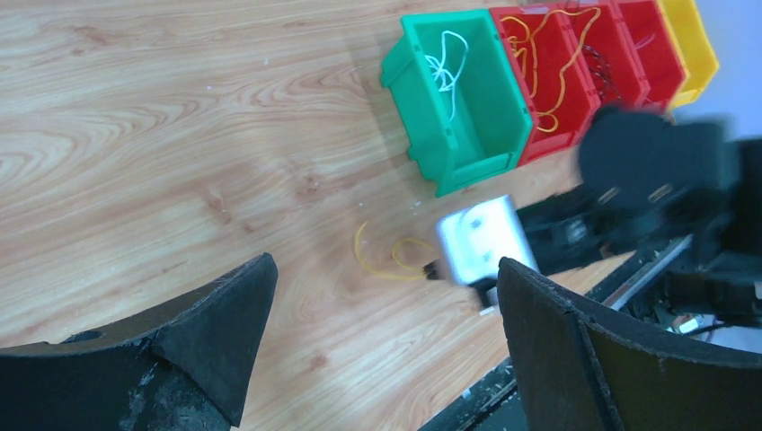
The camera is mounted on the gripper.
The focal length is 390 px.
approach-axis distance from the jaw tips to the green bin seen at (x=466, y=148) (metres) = 0.293
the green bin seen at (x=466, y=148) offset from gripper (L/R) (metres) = right: 0.098
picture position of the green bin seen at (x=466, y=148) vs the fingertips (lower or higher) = higher
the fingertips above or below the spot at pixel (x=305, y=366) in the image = above
